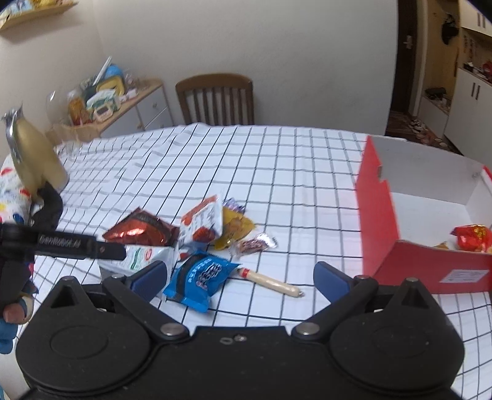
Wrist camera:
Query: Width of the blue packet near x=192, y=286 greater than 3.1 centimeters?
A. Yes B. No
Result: A. Yes
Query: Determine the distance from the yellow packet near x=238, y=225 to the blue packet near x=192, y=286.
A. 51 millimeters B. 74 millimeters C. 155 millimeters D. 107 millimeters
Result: D. 107 millimeters
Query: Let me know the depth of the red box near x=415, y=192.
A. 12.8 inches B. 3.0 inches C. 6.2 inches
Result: A. 12.8 inches
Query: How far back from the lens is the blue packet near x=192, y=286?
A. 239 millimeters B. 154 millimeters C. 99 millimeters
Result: A. 239 millimeters
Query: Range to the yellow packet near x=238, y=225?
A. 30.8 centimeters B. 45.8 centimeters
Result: A. 30.8 centimeters
